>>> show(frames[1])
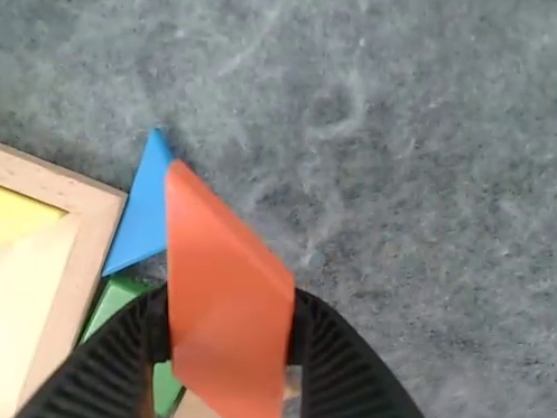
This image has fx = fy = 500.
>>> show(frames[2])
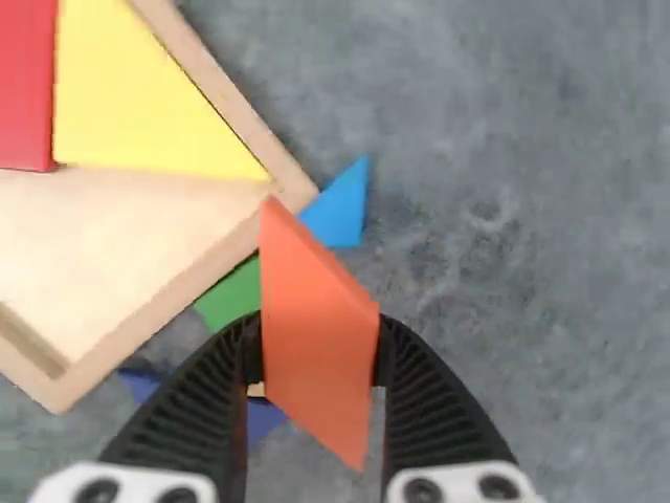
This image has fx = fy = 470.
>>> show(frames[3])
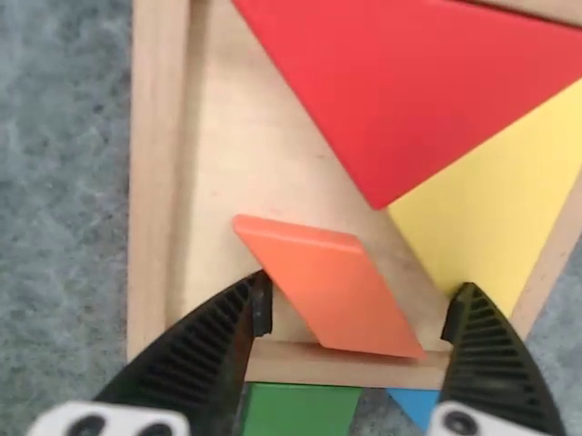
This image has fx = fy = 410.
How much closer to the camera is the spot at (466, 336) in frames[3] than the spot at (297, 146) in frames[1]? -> 61 mm.
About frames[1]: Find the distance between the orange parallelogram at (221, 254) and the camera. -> 106 mm.
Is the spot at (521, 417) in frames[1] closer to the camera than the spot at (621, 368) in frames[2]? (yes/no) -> Yes.
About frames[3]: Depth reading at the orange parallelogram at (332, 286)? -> 115 mm.
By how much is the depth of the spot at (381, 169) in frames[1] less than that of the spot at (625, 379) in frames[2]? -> 58 mm.
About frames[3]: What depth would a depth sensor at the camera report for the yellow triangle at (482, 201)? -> 110 mm.
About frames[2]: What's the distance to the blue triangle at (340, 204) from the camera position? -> 172 mm.
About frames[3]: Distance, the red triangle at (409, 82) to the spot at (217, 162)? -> 51 mm.
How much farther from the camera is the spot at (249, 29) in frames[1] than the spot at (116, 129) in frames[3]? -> 52 mm.
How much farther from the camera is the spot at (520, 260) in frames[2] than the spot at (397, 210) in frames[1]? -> 34 mm.
